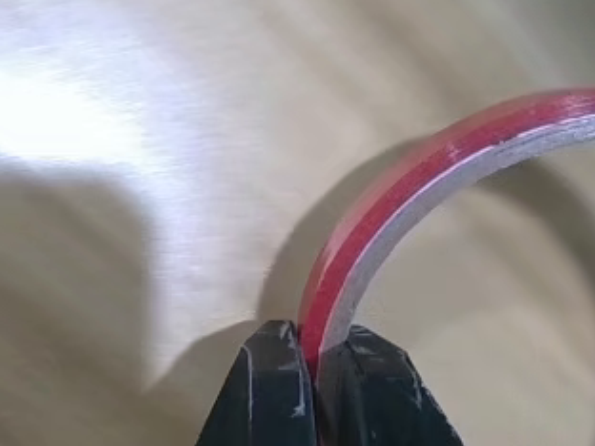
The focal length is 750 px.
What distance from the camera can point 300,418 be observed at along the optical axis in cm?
9.9

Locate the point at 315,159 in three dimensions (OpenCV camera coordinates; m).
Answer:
(0.003, -0.011, 0.135)

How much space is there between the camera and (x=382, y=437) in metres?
0.10

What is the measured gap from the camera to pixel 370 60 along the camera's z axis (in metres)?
0.14

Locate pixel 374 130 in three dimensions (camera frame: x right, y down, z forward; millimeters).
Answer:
(14, -16, 139)

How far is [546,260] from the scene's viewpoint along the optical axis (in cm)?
15.2

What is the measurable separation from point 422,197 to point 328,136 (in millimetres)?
24

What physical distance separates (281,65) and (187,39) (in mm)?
17

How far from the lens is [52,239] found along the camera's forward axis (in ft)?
0.38

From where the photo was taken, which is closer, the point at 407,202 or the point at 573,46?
the point at 407,202

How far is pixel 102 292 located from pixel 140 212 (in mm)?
14

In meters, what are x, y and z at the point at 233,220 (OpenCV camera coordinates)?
(-0.011, 0.000, 0.128)

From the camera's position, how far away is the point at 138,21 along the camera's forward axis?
0.12 meters

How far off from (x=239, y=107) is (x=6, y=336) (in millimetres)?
53

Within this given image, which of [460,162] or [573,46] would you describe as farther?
[573,46]

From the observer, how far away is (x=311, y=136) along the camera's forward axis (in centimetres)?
13.5

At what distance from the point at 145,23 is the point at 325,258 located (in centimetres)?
4.8

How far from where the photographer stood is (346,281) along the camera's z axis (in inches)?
4.80

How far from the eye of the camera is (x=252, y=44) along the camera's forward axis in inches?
5.20
